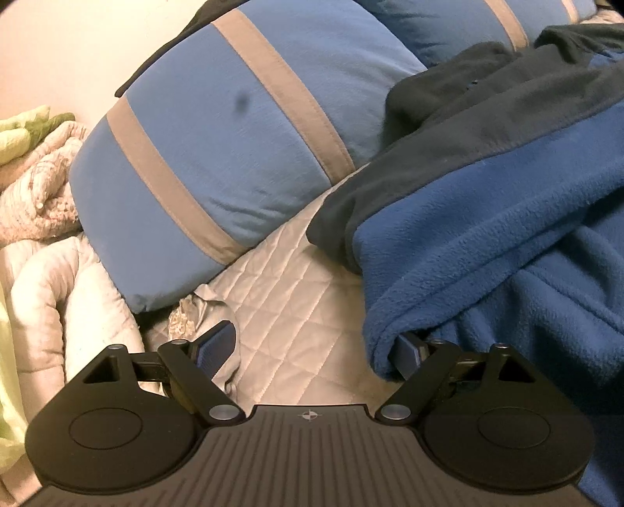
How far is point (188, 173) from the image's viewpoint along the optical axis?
350mm

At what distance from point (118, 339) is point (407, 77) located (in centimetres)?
52.8

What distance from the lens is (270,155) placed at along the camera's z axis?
353 mm

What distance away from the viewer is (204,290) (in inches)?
15.86

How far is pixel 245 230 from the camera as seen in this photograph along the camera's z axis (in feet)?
1.32

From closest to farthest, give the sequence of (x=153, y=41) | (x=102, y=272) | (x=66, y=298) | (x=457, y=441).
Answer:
(x=457, y=441), (x=66, y=298), (x=102, y=272), (x=153, y=41)

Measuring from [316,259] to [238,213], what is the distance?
13.5cm

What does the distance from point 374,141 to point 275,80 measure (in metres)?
0.16

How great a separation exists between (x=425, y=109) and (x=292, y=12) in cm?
23.7

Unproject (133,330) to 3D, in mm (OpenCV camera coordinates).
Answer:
(-258, 105, 356)

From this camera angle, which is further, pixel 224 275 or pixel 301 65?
pixel 224 275

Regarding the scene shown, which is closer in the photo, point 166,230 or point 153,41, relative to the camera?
point 166,230

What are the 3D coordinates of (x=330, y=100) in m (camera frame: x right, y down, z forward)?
(0.026, -0.205, 0.329)

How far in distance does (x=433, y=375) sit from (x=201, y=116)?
385 millimetres

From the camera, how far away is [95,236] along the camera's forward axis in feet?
1.21

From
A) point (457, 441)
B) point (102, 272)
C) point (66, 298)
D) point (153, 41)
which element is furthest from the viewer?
point (153, 41)

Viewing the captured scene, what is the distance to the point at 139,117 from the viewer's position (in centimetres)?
32.7

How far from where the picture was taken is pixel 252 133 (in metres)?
0.34

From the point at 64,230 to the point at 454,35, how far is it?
2.439ft

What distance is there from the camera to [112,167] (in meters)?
0.34

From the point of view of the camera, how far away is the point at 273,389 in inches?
9.41

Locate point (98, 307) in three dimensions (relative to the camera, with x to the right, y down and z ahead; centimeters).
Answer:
(-30.3, 6.9, 32.7)

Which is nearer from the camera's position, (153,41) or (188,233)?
(188,233)
